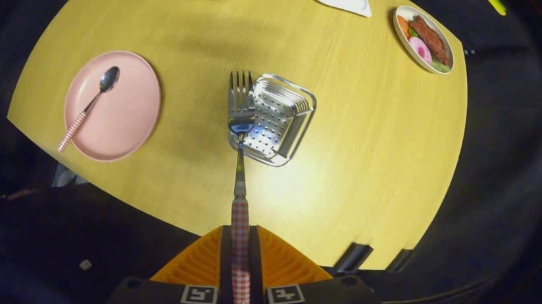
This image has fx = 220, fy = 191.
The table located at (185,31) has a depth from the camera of 0.30m.
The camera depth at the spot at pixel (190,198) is 0.31m.
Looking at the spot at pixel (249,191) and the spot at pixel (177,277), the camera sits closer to the spot at pixel (177,277).
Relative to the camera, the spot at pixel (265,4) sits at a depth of 0.31m.
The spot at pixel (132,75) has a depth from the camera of 0.28m.
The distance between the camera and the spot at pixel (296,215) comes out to 0.33m.
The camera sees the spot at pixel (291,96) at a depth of 0.31m.
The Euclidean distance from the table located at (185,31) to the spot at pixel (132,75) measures 0.13m.
